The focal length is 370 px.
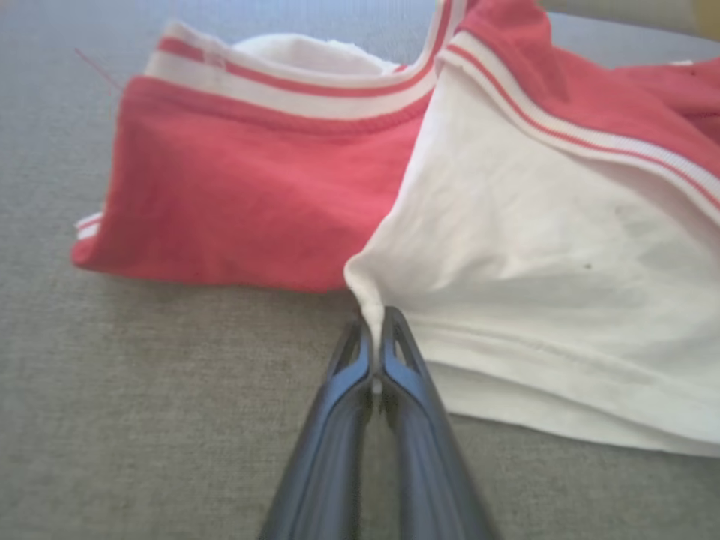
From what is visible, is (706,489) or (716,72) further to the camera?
(716,72)

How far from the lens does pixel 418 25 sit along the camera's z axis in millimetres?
246

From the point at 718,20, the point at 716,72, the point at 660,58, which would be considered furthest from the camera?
the point at 718,20

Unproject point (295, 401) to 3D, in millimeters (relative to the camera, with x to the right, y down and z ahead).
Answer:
(-18, 36, 102)

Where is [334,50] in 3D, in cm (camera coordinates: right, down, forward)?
(-1.1, -9.2, 14.9)

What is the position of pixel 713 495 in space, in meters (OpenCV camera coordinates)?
(0.100, 0.064, 0.096)

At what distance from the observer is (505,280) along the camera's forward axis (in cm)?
10.1

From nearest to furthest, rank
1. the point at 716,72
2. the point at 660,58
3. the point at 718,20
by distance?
the point at 716,72
the point at 660,58
the point at 718,20

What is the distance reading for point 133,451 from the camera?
0.311 feet

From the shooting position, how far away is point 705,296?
10.3cm

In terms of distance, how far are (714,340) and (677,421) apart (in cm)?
2.7

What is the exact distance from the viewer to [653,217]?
109mm

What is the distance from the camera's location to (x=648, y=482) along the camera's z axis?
0.097 metres

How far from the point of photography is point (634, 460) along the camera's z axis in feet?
0.324

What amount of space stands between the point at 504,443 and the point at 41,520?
0.117m

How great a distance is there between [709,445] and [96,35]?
0.347 meters

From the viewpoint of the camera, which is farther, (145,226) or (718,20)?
(718,20)

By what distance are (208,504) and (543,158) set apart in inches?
5.49

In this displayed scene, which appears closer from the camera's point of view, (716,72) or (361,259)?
(361,259)

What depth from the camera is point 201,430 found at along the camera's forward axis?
0.098 meters

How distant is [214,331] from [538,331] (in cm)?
9.6

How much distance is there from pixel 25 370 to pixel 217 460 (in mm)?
62

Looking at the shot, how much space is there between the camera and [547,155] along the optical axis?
12.0cm
